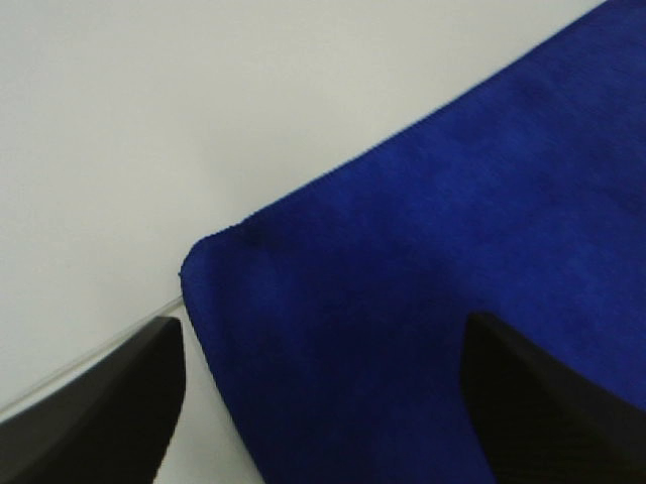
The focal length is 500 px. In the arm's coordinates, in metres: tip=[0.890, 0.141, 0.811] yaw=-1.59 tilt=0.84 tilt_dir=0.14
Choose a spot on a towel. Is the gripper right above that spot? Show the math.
Towel: at (424, 303)
Spot straight below the gripper: (353, 397)
Error right in the picture ≈ 0.031 m
Error up in the picture ≈ 0.038 m
Picture right, in the arm's axes = (cos(yaw), sin(yaw)) = (cos(-1.59), sin(-1.59)) = (-0.019, -1.000)
Picture up, in the arm's axes = (-sin(yaw), cos(yaw)) = (1.000, -0.019)
Move = error right × picture right + error up × picture up = 0.031 × (-0.019, -1.000) + 0.038 × (1.000, -0.019) = (0.037, -0.032) m
Goal = tip + move = (0.890, 0.141) + (0.037, -0.032) = (0.927, 0.109) m
Length of the move = √(0.037² + (-0.032)²) = 0.049 m
Lined up (within 0.02 m)? 0.049 ≥ 0.02, so no
